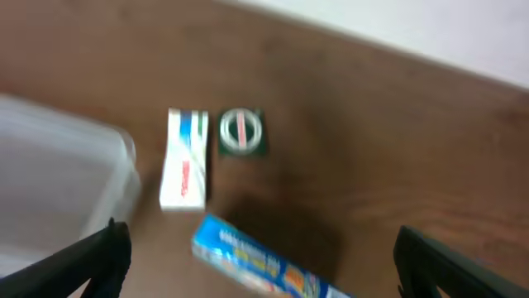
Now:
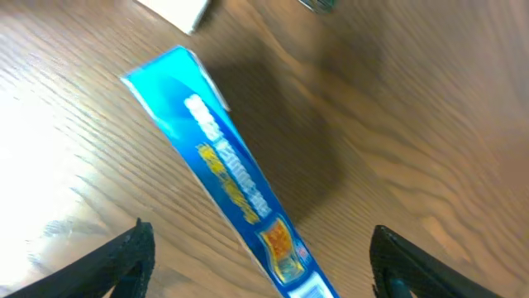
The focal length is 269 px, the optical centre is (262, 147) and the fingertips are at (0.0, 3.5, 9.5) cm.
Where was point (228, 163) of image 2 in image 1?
[248, 251]
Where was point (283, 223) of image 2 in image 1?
[292, 266]
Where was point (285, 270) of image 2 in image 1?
[309, 292]
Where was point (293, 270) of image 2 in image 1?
[313, 290]
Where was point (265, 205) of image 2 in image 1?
[278, 262]
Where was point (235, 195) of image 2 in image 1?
[260, 264]
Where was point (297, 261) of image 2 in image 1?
[312, 285]
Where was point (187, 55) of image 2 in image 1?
[211, 219]
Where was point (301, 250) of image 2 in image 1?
[311, 278]
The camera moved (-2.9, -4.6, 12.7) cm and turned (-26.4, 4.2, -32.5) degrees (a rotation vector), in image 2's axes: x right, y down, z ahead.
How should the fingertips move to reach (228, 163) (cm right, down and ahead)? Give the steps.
Match in image 1: (248, 251)
Lens distortion: small
With the camera's turn undone = (248, 251) rotated by (26.4, -4.2, 32.5) degrees = (212, 101)
Parallax in y = 101 - 163 = -62 px
Pixels from centre = 101 - 147 = -46 px
Depth = (focal length × move down - pixels from centre × move ahead) / parallax = (269 × (-4.6) - (-46) × 12.7) / (-62) = (-1237.4 - (-584.2)) / (-62) = -653.2 / (-62) = 10.5 cm
Right of the camera = (x - centre x) × depth / focal length = (228 - 262) × 10.5 / 269 = -1.3 cm
Down from the camera = (y - centre y) × depth / focal length = (163 - 147) × 10.5 / 269 = 0.6 cm
From the fingertips = (right, down, depth) - fingertips = (-1.3, 0.6, 10.5) - (0.0, 3.5, 9.5) = (-1.3, -2.9, 1.0) cm
If I closed now, would that point be between the fingertips? no
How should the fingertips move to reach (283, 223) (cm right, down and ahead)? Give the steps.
Match in image 1: (292, 266)
Lens distortion: small
With the camera's turn undone = (292, 266) rotated by (26.4, -4.2, 32.5) degrees = (241, 134)
Parallax in y = 134 - 223 = -89 px
Pixels from centre = 134 - 147 = -13 px
Depth = (focal length × move down - pixels from centre × move ahead) / parallax = (269 × (-4.6) - (-13) × 12.7) / (-89) = (-1237.4 - (-165.1)) / (-89) = -1072.3 / (-89) = 12.0 cm
Right of the camera = (x - centre x) × depth / focal length = (283 - 262) × 12.0 / 269 = 0.9 cm
Down from the camera = (y - centre y) × depth / focal length = (223 - 147) × 12.0 / 269 = 3.4 cm
From the fingertips = (right, down, depth) - fingertips = (0.9, 3.4, 12.0) - (0.0, 3.5, 9.5) = (0.9, -0.1, 2.5) cm
If I closed now, would that point be between the fingertips? no
